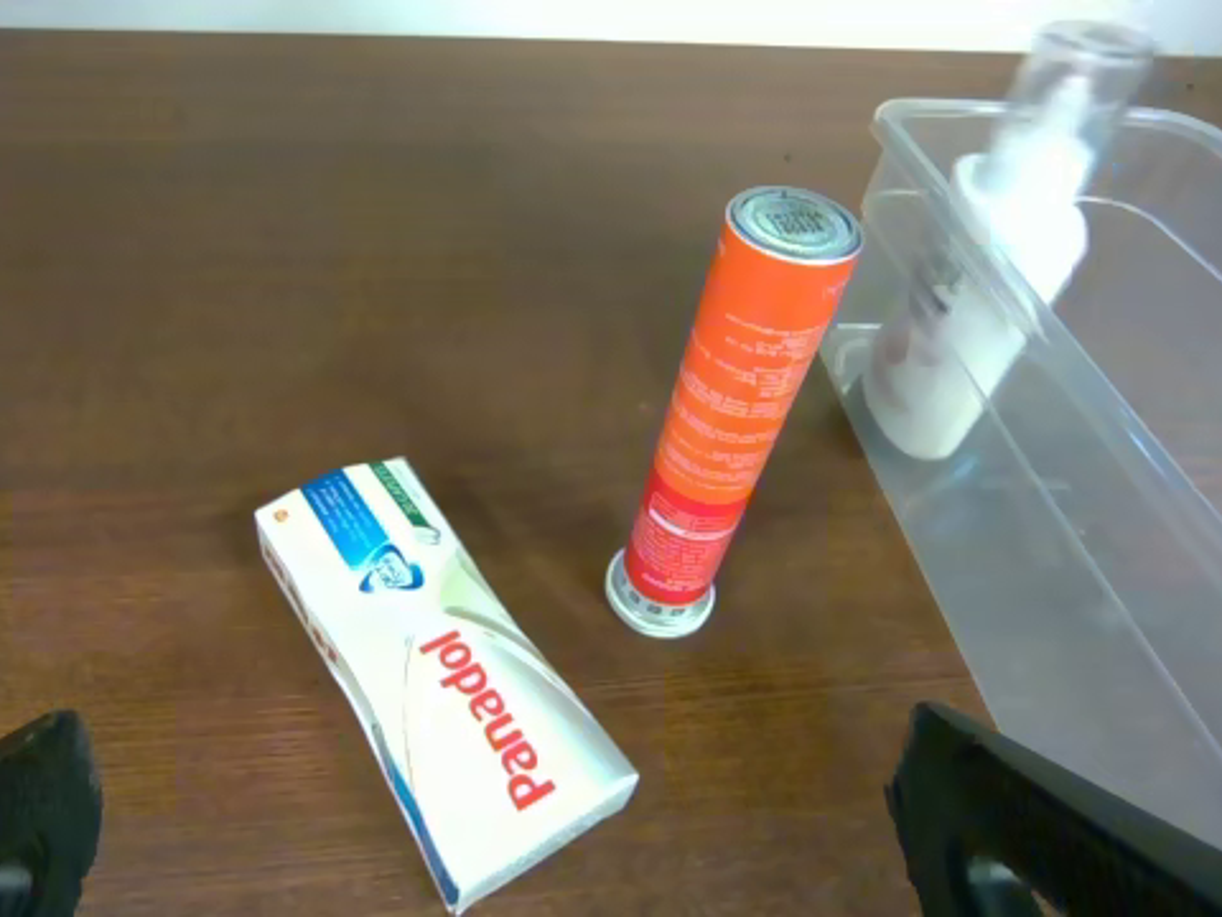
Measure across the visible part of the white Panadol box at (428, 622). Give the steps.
True size ≈ 12.3 cm
Endpoints: (347, 467), (550, 855)
Apparent size = √((550 - 347)² + (855 - 467)²) = 438 px
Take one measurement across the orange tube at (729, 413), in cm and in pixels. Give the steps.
True size ≈ 2.7 cm
Endpoints: (672, 394), (781, 431)
Apparent size = √((781 - 672)² + (431 - 394)²) = 115 px
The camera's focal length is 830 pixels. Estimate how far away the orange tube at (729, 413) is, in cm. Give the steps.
Distance from the camera = focal length × true size / apparent size = 830 × 2.7 / 115 = 19.5 cm
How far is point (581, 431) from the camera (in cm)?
31.6
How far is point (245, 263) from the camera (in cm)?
37.1
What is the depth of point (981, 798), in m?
0.08
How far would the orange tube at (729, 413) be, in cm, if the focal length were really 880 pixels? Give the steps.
Distance from the camera = focal length × true size / apparent size = 880 × 2.7 / 115 = 20.7 cm
